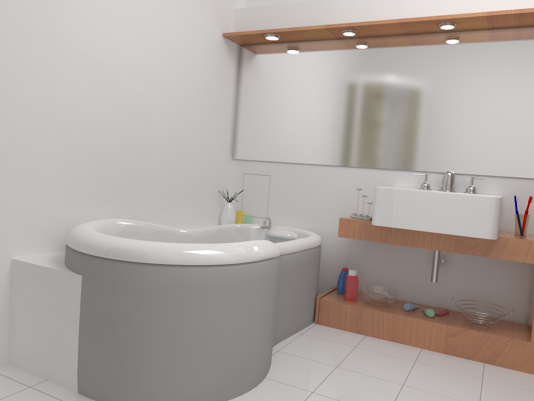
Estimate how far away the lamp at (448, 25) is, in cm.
279.1
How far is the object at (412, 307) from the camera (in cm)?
294.0
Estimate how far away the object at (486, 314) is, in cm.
269.9
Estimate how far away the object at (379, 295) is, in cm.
298.6
